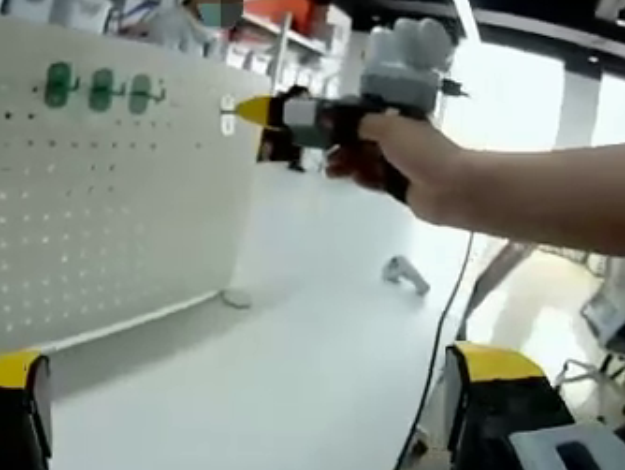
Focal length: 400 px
So how far is the surface at (244, 73) from the surface at (509, 30), in inches? Number only. Answer: 220.9
What is the direct line distance between the surface at (270, 115) and the surface at (330, 182), in inches? Number only. Answer: 64.5
How far apart, point to point, are the surface at (98, 42) and the surface at (62, 109), in inches? Number only. Answer: 3.1
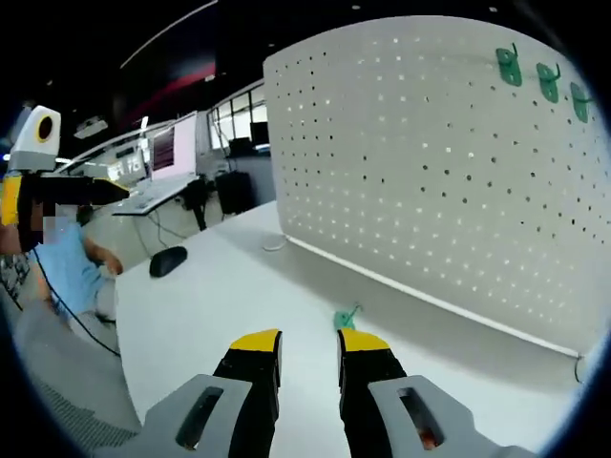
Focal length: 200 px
So how far is the surface at (412, 169) from the surface at (195, 247), in inches? Number only. Answer: 18.0
What is the direct line distance between the surface at (396, 187) and the surface at (214, 107), in inches? Number only. Answer: 272.5
How far apart, point to point, are the surface at (245, 128) and the surface at (284, 247), in inches? Number only. Answer: 219.7
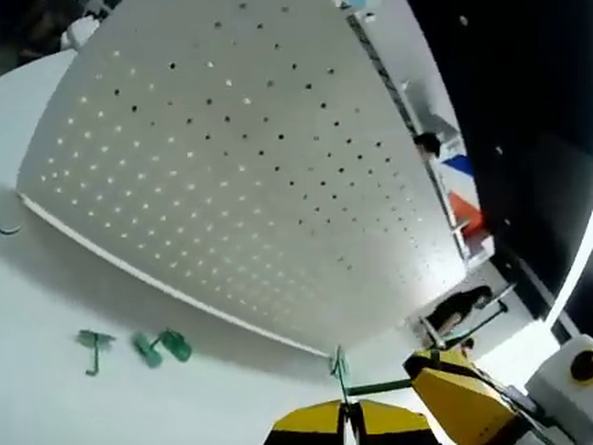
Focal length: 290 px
So how far is the surface at (548, 222) from the surface at (241, 427), in inches? Number only. Answer: 154.9
What is the direct line distance between the surface at (247, 85) and the surface at (589, 289), in inches? Number only. Answer: 173.2
How far apart, point to point, are the surface at (553, 286) and the surface at (390, 19), in inches? Number only. Answer: 179.5
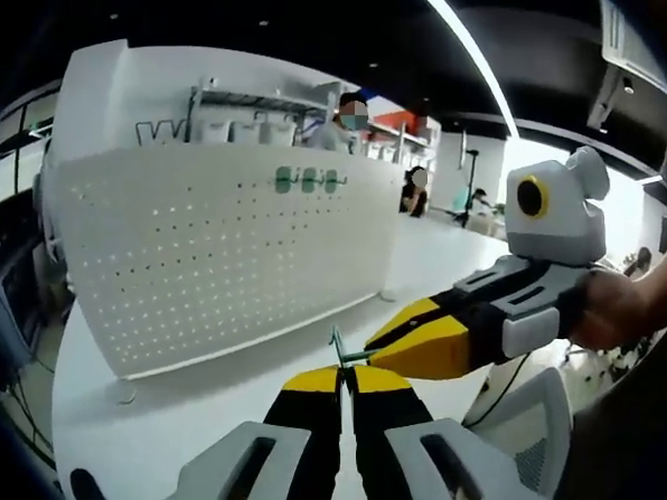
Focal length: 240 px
So how far is the surface at (332, 323) from the surface at (358, 90), in inches? Number only. Answer: 155.6
What is the direct line distance between the surface at (294, 138) and the surface at (172, 126), in inches? Number only. Answer: 55.2
How far apart, point to point, are the surface at (393, 171) and the surface at (223, 139), in inches? Number only. Answer: 74.6
